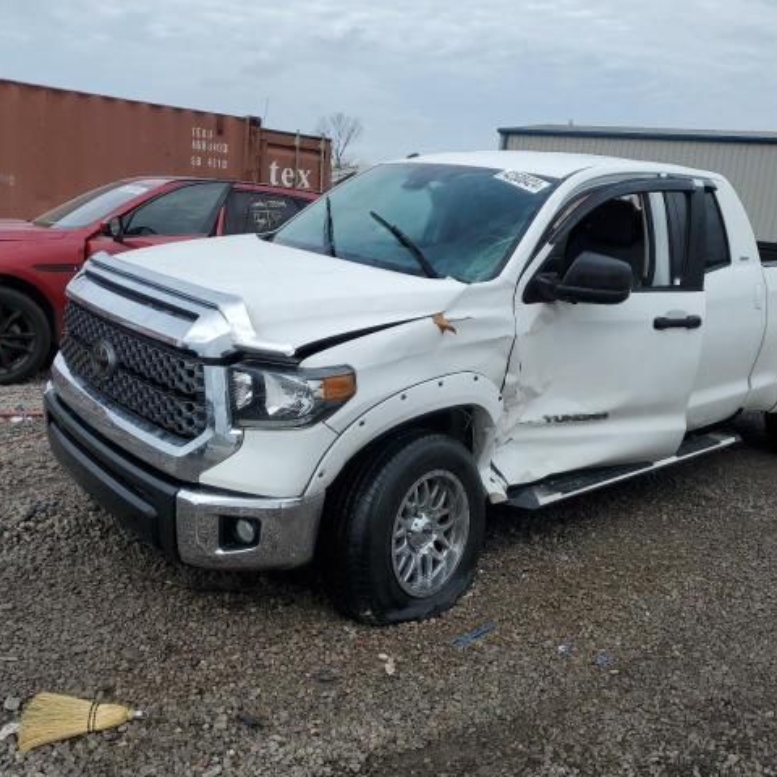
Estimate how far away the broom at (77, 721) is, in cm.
282.0
